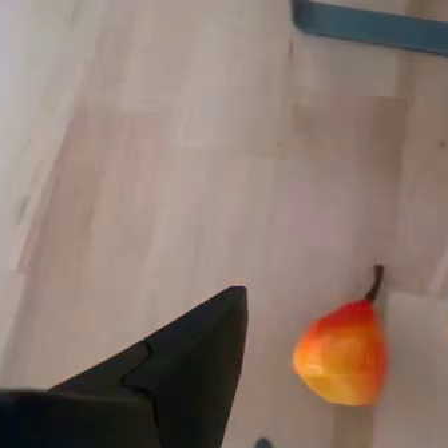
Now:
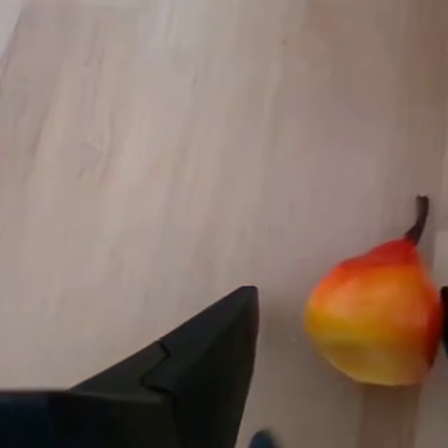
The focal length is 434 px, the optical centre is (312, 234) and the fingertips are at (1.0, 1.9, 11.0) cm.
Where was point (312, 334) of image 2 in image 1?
[298, 370]
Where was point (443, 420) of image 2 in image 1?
[392, 429]
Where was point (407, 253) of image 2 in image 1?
[362, 315]
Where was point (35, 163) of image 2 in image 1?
[88, 238]
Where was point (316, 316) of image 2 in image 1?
[300, 358]
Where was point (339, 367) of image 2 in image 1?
[316, 392]
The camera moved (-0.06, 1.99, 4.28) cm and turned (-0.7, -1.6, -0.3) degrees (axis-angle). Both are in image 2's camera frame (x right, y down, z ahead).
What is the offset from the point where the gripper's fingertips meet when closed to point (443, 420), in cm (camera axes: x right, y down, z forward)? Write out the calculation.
Match in image 1: (392, 429)
Lens distortion: small
With the camera's turn undone = (392, 429) rotated by (0.7, 1.6, 0.3) degrees = (403, 424)
Parallax in x = 403 - 443 = -40 px
Pixels from centre = 403 - 312 = 91 px
Depth = (focal length * move right - pixels from centre * move ahead) / parallax = (434 * (-0.06) - 91 * 4.28) / (-40) = (-26.04 - 389.48) / (-40) = -415.52 / (-40) = 10.4 cm
Right of the camera = (x - centre x) * depth / focal length = (443 - 312) * 10.4 / 434 = 3.1 cm
Down from the camera = (y - centre y) * depth / focal length = (420 - 234) * 10.4 / 434 = 4.5 cm
Offset = (right, down, depth) - fingertips = (3.1, 4.5, 10.4) - (1.0, 1.9, 11.0) = (2.1, 2.6, -0.6) cm
Between the fingers? no
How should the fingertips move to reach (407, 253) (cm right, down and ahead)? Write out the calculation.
Match in image 1: (362, 315)
Lens distortion: small
With the camera's turn undone = (362, 315) rotated by (0.7, 1.6, 0.3) degrees = (374, 310)
Parallax in y = 310 - 253 = 57 px
Pixels from centre = 310 - 234 = 76 px
Depth = (focal length * move down - pixels from centre * move ahead) / parallax = (434 * 1.99 - 76 * 4.28) / 57 = (863.66 - 325.28) / 57 = 538.38 / 57 = 9.4 cm
Right of the camera = (x - centre x) * depth / focal length = (407 - 312) * 9.4 / 434 = 2.1 cm
Down from the camera = (y - centre y) * depth / focal length = (253 - 234) * 9.4 / 434 = 0.4 cm
Offset = (right, down, depth) - fingertips = (2.1, 0.4, 9.4) - (1.0, 1.9, 11.0) = (1.1, -1.5, -1.6) cm
Between the fingers? no
